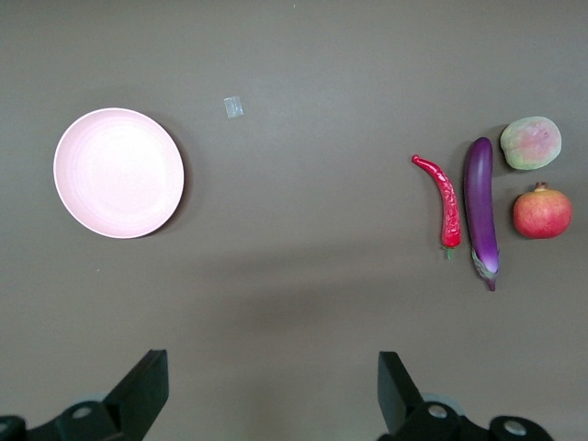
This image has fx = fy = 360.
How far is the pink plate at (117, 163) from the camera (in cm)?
54.0
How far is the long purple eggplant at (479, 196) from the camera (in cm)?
58.0
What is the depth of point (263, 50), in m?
0.541
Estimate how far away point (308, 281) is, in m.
0.594
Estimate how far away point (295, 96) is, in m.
0.551
